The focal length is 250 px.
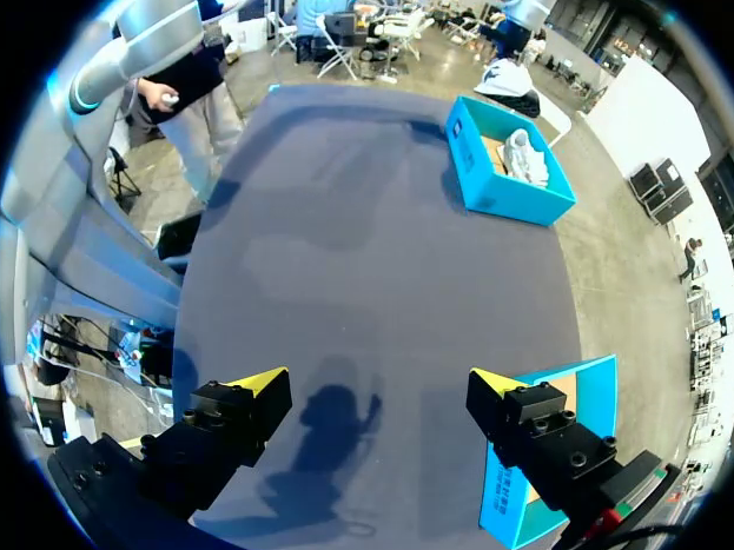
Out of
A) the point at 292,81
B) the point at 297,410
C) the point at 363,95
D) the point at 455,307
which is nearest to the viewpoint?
the point at 297,410

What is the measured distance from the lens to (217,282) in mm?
444

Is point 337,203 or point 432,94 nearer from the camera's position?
point 337,203

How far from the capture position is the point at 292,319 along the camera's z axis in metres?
0.435

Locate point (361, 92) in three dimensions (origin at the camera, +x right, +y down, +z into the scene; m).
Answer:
(-0.032, -0.680, 0.742)

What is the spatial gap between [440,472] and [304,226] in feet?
1.881

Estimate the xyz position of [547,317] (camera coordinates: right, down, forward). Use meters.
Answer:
(0.444, 0.102, 0.489)

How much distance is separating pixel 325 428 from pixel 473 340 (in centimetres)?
32.8

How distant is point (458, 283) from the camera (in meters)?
0.496

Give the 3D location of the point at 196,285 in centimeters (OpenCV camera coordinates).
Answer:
(-36.3, 1.9, 43.5)

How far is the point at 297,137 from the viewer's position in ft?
2.009

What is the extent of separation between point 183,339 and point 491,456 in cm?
66.4

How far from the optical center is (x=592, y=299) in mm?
1442

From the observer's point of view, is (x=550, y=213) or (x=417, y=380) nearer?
(x=417, y=380)

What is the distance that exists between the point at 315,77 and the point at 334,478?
3.227 m

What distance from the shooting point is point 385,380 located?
0.412 meters

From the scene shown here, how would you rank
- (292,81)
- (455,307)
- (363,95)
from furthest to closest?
(292,81)
(363,95)
(455,307)

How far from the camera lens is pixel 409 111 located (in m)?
0.717

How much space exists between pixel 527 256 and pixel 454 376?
36.9 centimetres

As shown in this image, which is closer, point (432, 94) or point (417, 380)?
point (417, 380)

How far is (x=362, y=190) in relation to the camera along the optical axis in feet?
1.825

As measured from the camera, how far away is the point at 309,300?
0.451 m

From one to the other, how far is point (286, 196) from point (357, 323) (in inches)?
12.99
